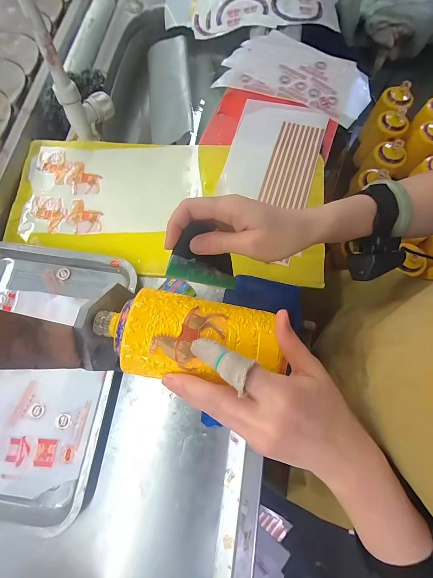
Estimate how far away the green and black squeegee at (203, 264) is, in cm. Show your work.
Edges: (166, 271), (232, 270)
Physical size ≈ 6.9 cm
Size in pixels = √((232 − 166)² + (271 − 270)²) = 66 px
Focal length ≈ 250 px
Distance from the camera = focal length × physical size / size in pixels = 250 × 6.9 / 66 = 26.1 cm
